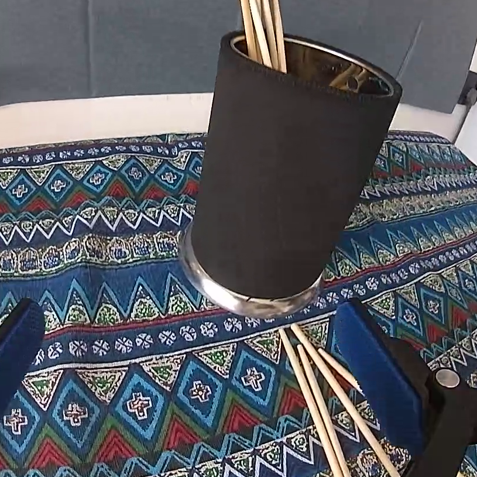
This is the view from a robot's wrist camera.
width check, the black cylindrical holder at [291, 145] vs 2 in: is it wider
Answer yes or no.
yes
